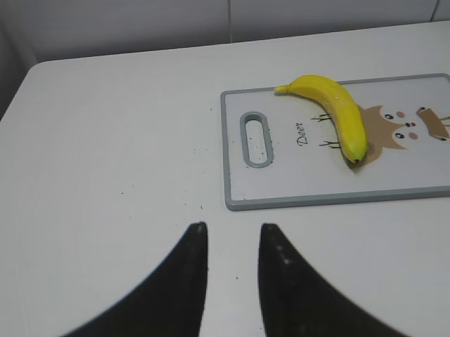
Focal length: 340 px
Q1. Where is the banana at (x=325, y=91) left-right relative to the gripper fingers, and how far in centimetres?
A1. 13.5 cm to the right.

Q2. How far must the jaws travel forward to reach the level of the banana at (x=325, y=91) in centimetres?
A2. 39.4 cm.

